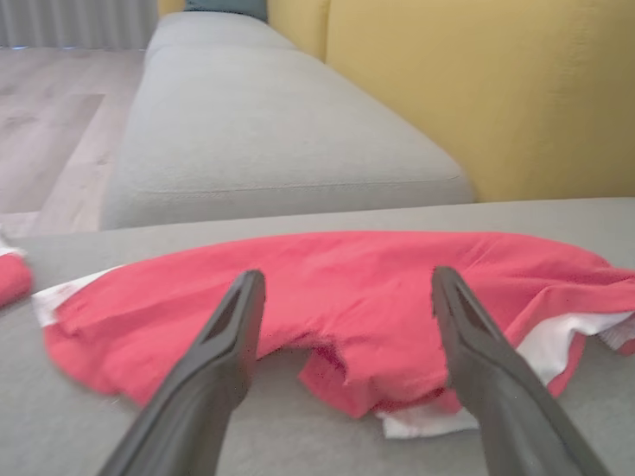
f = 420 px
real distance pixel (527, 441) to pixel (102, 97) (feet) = 8
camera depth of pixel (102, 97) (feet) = 7
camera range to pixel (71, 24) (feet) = 10
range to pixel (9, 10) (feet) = 10
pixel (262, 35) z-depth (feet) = 6
